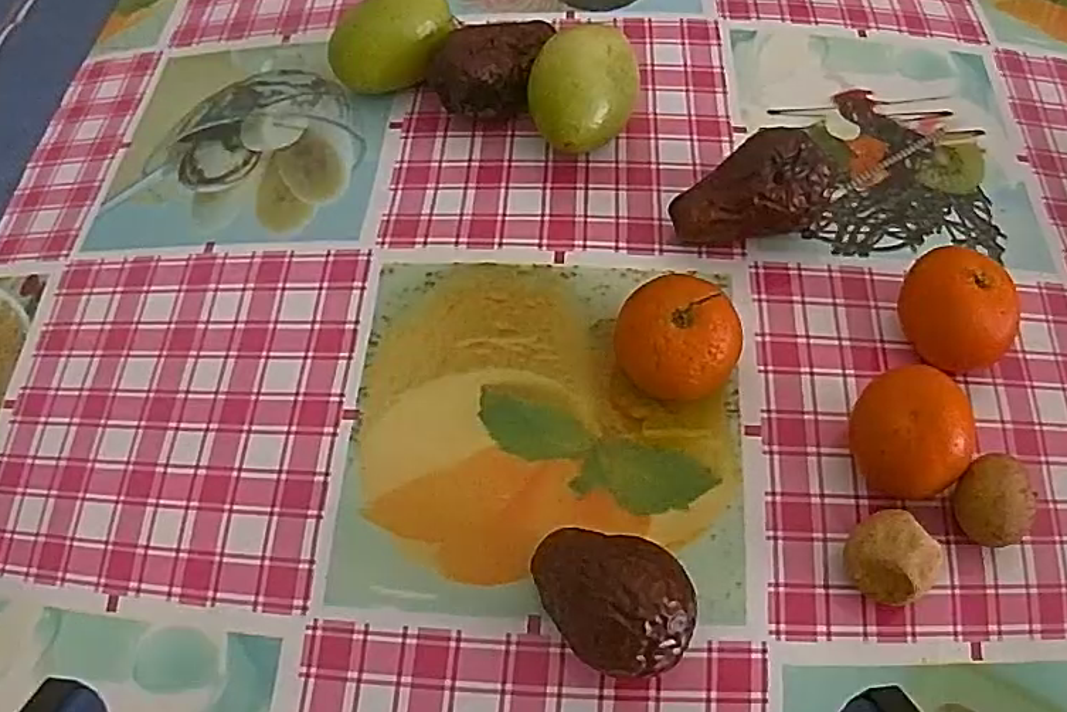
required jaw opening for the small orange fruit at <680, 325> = 3.5 cm.
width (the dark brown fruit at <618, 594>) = 3.8 cm.
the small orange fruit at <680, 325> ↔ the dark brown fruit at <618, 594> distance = 7.7 cm.
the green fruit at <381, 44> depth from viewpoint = 29.9 cm.
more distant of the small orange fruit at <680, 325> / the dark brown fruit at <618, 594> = The small orange fruit.
